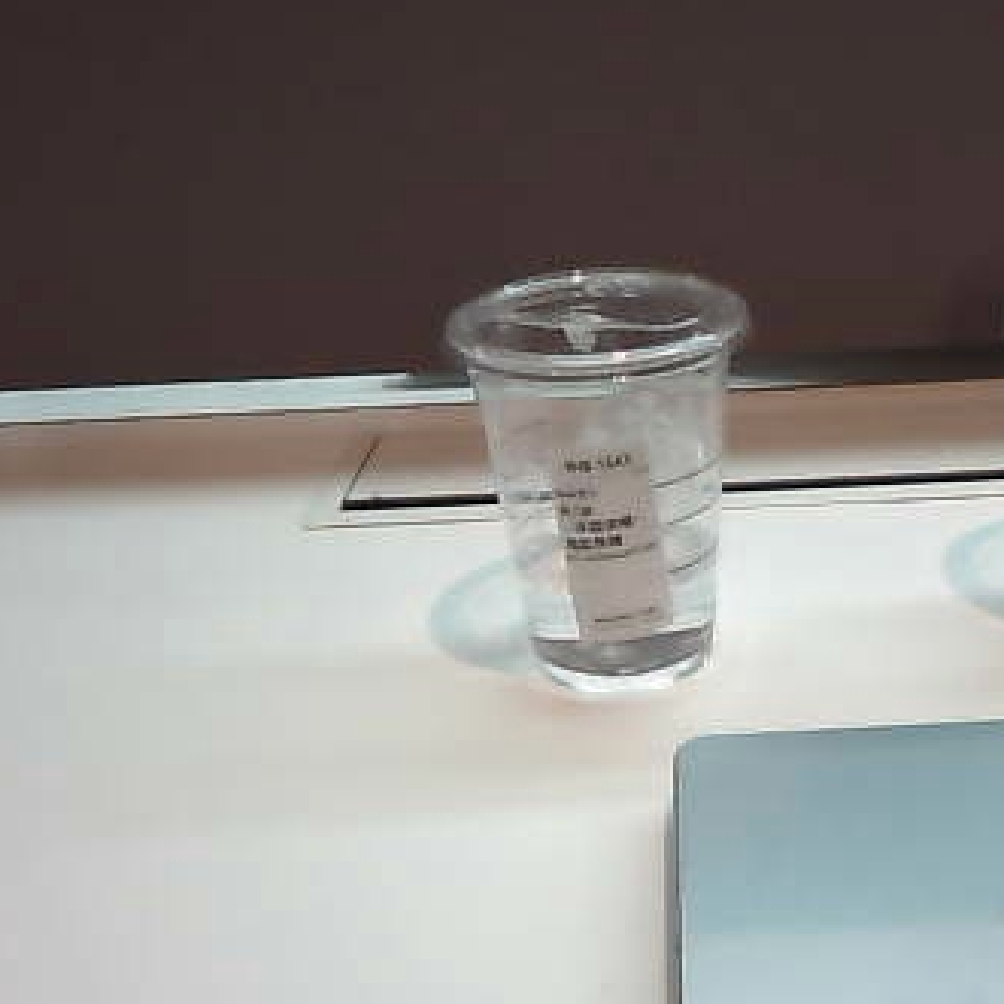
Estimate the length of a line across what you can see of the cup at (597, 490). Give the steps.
Real size ~ 14.2 cm
Edge pixels: (597, 271), (597, 690)
Apparent size = 690 - 271 = 419 px
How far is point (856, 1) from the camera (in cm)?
63.3
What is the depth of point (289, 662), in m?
0.50
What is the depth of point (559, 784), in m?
0.42
